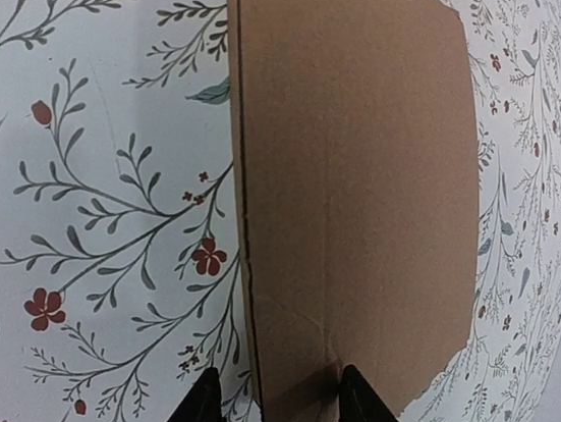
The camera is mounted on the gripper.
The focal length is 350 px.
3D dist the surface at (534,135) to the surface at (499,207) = 10.8cm
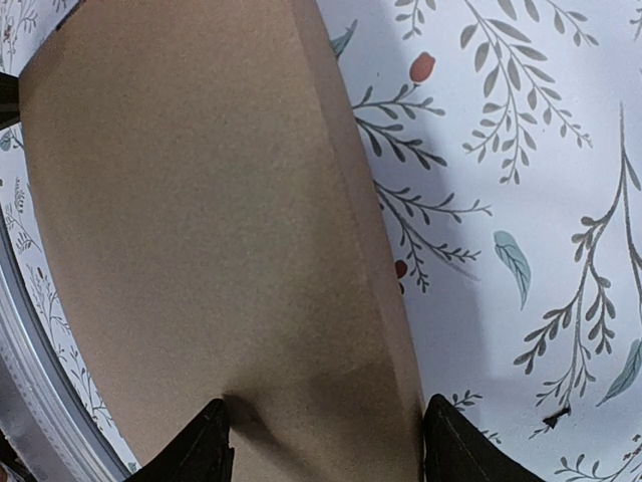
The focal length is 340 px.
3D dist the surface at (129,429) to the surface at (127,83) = 13.2cm
